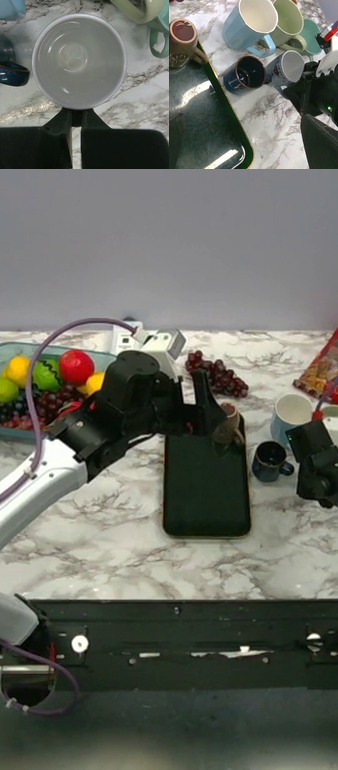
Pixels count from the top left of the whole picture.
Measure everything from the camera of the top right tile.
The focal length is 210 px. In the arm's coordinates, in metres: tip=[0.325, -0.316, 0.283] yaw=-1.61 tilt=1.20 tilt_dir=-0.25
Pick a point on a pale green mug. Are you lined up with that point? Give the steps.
Pale green mug: pixel (289, 17)
Going straight down, the gripper lands at: (177, 138)
Offset right in the picture ≈ 0.212 m
Offset up in the picture ≈ 0.278 m
Picture right, in the arm's axes = (cos(yaw), sin(yaw)) = (cos(-1.61), sin(-1.61)) = (-0.039, -0.999)
Picture up, in the arm's axes = (-sin(yaw), cos(yaw)) = (0.999, -0.039)
Move = offset right × picture right + offset up × picture up = 0.212 × (-0.039, -0.999) + 0.278 × (0.999, -0.039) = (0.269, -0.223) m
Goal = tip + move = (0.325, -0.316) + (0.269, -0.223) = (0.594, -0.539) m
Length of the move = √(0.269² + (-0.223)²) = 0.349 m
Lined up (within 0.02 m)? 0.349 ≥ 0.02, so no
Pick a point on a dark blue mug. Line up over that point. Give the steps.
Dark blue mug: pixel (247, 72)
Going straight down, the gripper lands at: (177, 138)
Offset right in the picture ≈ 0.118 m
Offset up in the picture ≈ 0.133 m
Picture right, in the arm's axes = (cos(yaw), sin(yaw)) = (cos(-1.61), sin(-1.61)) = (-0.039, -0.999)
Picture up, in the arm's axes = (-sin(yaw), cos(yaw)) = (0.999, -0.039)
Move = offset right × picture right + offset up × picture up = 0.118 × (-0.039, -0.999) + 0.133 × (0.999, -0.039) = (0.128, -0.123) m
Goal = tip + move = (0.325, -0.316) + (0.128, -0.123) = (0.453, -0.439) m
Length of the move = √(0.128² + (-0.123)²) = 0.178 m
Lined up already (within 0.02 m)? 0.178 ≥ 0.02, so no
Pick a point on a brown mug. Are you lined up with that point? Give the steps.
Brown mug: pixel (178, 43)
Going straight down, the gripper lands at: (177, 138)
Offset right in the picture ≈ -0.026 m
Offset up in the picture ≈ 0.138 m
Picture right, in the arm's axes = (cos(yaw), sin(yaw)) = (cos(-1.61), sin(-1.61)) = (-0.039, -0.999)
Picture up, in the arm's axes = (-sin(yaw), cos(yaw)) = (0.999, -0.039)
Move = offset right × picture right + offset up × picture up = -0.026 × (-0.039, -0.999) + 0.138 × (0.999, -0.039) = (0.139, 0.021) m
Goal = tip + move = (0.325, -0.316) + (0.139, 0.021) = (0.464, -0.295) m
Length of the move = √(0.139² + 0.021²) = 0.141 m
Lined up (within 0.02 m)? 0.141 ≥ 0.02, so no
